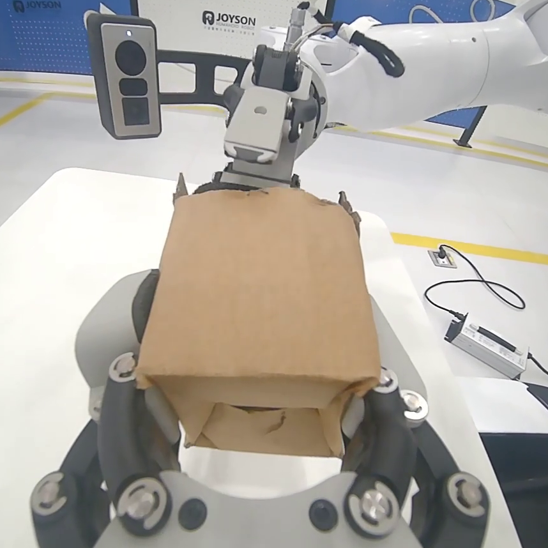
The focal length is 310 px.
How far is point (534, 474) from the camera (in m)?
0.557
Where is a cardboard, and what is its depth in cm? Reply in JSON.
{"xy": [258, 343], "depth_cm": 8.8}
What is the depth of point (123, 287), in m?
0.110
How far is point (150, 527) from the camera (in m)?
0.055
